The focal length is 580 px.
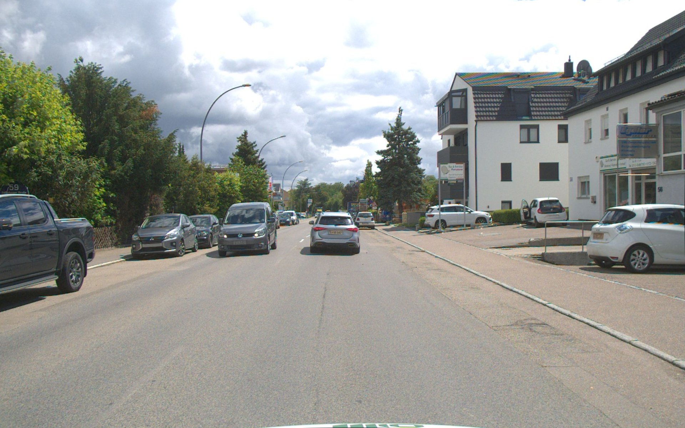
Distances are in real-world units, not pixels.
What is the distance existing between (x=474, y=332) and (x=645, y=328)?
221 centimetres

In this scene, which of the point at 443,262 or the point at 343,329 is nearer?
the point at 343,329

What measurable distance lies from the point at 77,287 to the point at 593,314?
30.8ft

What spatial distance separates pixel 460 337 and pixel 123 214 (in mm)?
20516

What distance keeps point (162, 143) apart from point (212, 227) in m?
4.15

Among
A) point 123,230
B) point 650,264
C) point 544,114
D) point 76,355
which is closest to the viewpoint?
point 76,355

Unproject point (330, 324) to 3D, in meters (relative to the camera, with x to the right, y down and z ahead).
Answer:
(-0.24, 1.49, 7.91)

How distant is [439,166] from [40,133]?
77.2 ft

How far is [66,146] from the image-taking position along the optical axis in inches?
776

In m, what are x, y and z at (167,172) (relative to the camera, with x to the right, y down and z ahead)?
(-8.26, -1.68, 26.30)

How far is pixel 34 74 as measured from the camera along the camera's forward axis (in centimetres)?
1963

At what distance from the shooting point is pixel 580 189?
122 ft

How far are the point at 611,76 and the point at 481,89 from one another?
11700 mm

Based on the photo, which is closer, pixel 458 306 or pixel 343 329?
pixel 343 329

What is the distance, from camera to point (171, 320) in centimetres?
816

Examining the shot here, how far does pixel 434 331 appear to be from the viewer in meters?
7.46

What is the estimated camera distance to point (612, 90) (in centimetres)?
3375

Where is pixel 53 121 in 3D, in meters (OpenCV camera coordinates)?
(-9.66, -2.80, 18.87)

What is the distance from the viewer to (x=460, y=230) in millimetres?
34727

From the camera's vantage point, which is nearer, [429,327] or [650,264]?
[429,327]

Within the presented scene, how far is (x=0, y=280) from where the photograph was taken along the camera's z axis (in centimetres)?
899

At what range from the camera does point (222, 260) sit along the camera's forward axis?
17.7m

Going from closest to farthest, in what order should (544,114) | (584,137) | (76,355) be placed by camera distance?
(76,355), (584,137), (544,114)
